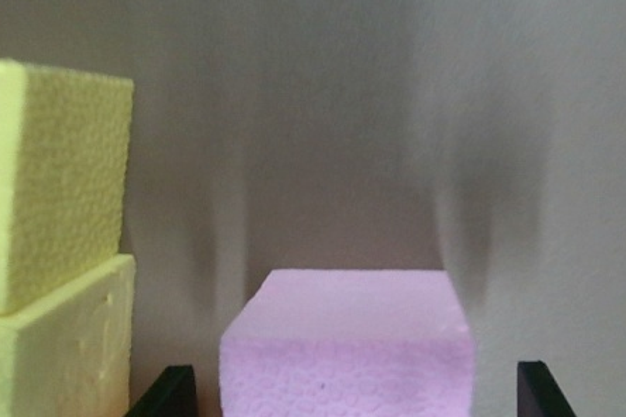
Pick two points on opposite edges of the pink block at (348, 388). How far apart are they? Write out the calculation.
True span ≈ 5.9 cm
Edge pixels: (220, 388), (471, 388)
Span in the image = 471 - 220 = 251 px
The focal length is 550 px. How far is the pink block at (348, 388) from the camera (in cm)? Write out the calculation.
Distance from the camera = focal length * true span / span in the image = 550 * 5.9 / 251 = 12.9 cm
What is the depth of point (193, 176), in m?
0.186
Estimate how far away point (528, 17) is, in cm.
18.5
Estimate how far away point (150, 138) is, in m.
0.184
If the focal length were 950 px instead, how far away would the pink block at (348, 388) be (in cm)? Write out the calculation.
Distance from the camera = focal length * true span / span in the image = 950 * 5.9 / 251 = 22.3 cm
